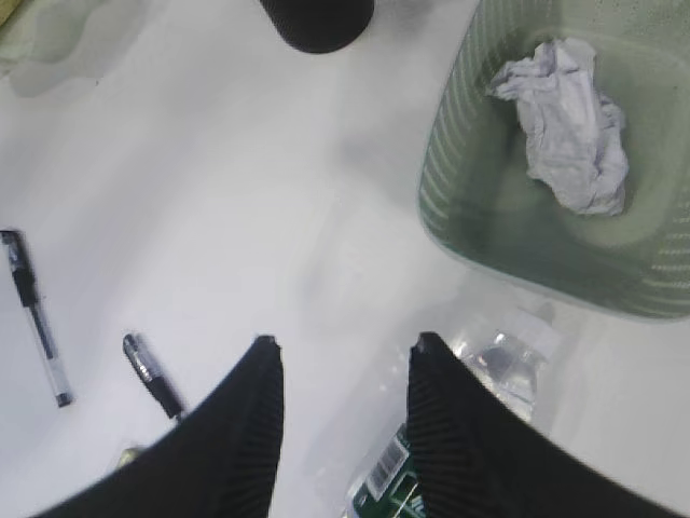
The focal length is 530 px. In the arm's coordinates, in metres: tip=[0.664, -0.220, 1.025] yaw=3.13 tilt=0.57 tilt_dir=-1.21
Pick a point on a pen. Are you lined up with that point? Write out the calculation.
Pen: pixel (23, 272)
Where the gripper would land: (417, 312)
Error right in the image ≈ -0.305 m
Error up in the image ≈ 0.030 m
Image right, in the arm's axes = (cos(yaw), sin(yaw)) = (cos(3.13), sin(3.13)) = (-1.000, 0.012)
Image up, in the arm's axes = (-sin(yaw), cos(yaw)) = (-0.012, -1.000)
Move = error right × image right + error up × image up = -0.305 × (-1.000, 0.012) + 0.030 × (-0.012, -1.000) = (0.305, -0.034) m
Goal = tip + move = (0.664, -0.220) + (0.305, -0.034) = (0.969, -0.254) m
Length of the move = √(0.305² + (-0.034)²) = 0.307 m
Lined up (within 0.02 m)? 0.307 ≥ 0.02, so no
